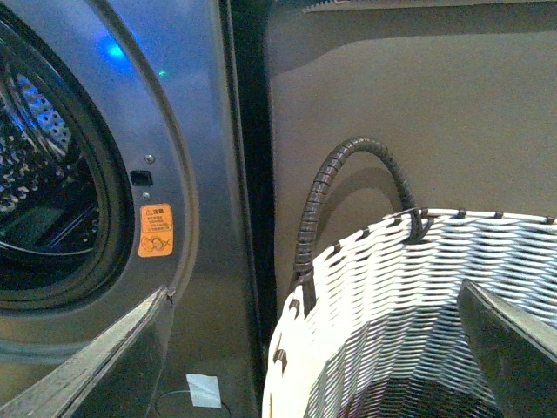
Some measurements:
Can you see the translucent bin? Nope
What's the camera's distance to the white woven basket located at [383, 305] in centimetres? 34.8
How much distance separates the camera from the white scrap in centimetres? 44.7
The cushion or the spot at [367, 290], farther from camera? Cushion not found
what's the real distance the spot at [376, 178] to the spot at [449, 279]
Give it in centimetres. 13.6
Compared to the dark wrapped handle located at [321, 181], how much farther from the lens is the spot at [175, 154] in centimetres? 6.5
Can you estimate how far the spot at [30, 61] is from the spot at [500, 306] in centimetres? 34.0
